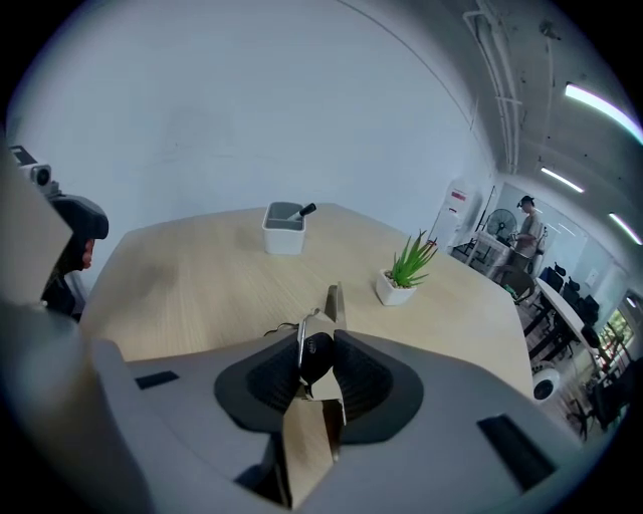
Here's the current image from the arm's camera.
> Work out whether pixel <344, 276> or pixel <223, 307> is the more distant one.
pixel <344, 276>
> Pixel <249, 172> vs pixel <234, 294>: is the first one farther from the camera?
yes
> Report the depth value at pixel <215, 258>. Round it.
29 cm
